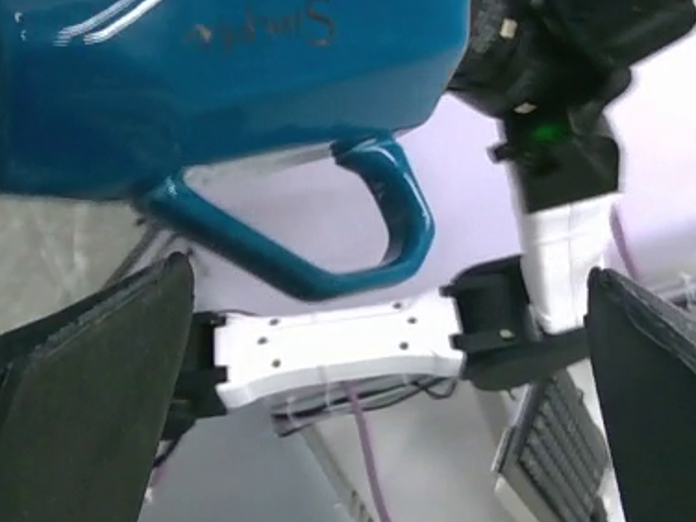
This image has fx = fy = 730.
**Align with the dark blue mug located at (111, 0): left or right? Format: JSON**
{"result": "left"}

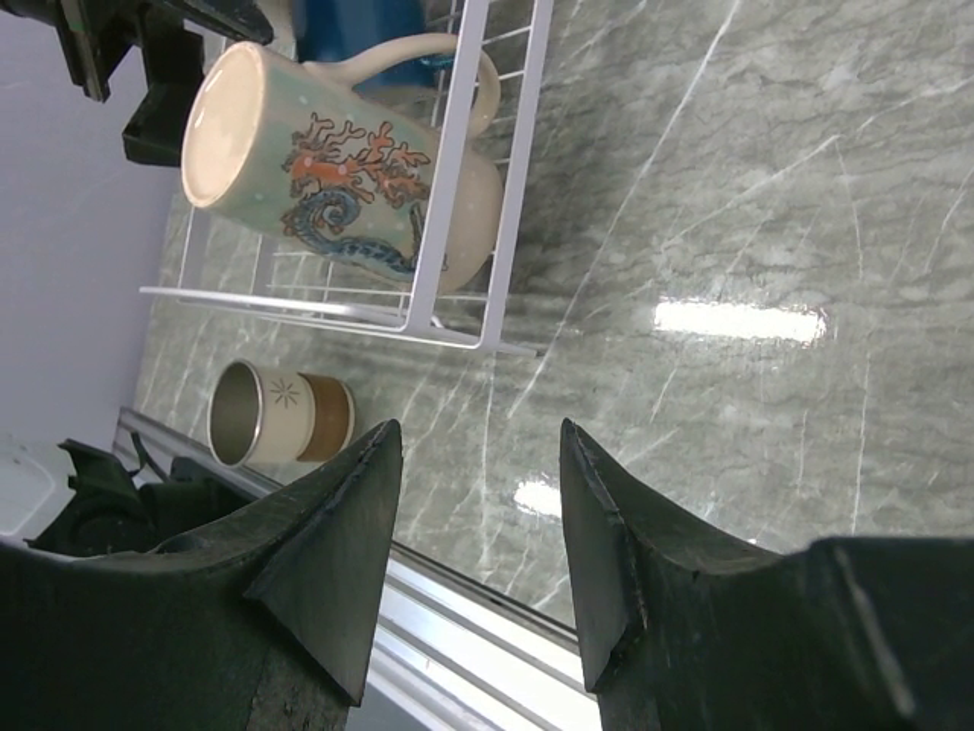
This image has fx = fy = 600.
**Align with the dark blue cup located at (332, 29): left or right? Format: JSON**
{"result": "left"}

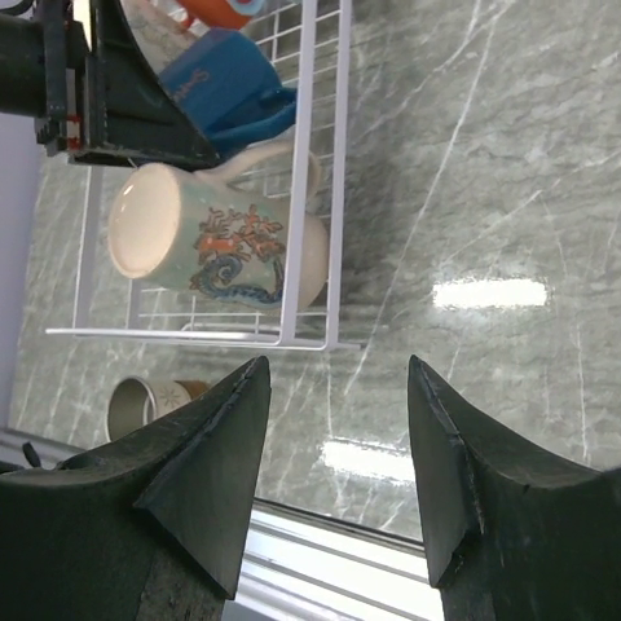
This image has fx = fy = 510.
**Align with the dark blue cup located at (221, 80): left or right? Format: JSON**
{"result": "left"}

